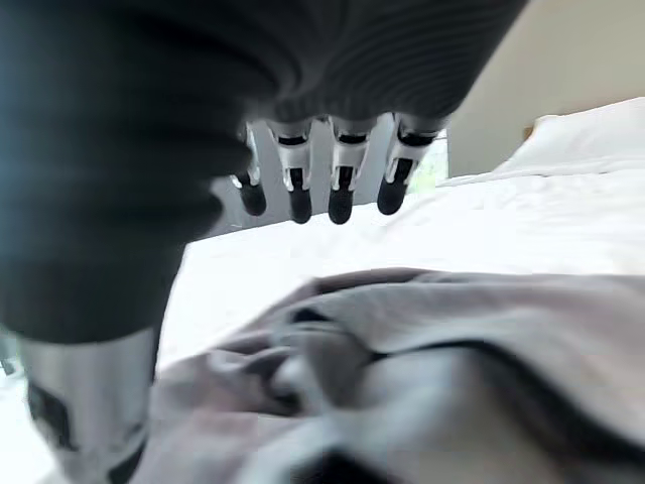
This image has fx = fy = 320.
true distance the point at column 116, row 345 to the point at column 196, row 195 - 35 mm
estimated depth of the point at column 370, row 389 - 106 mm
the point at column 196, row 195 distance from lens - 62 mm
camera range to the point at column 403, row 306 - 133 mm
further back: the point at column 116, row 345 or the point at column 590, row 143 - the point at column 590, row 143
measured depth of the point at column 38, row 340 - 63 mm
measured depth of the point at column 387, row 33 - 63 mm
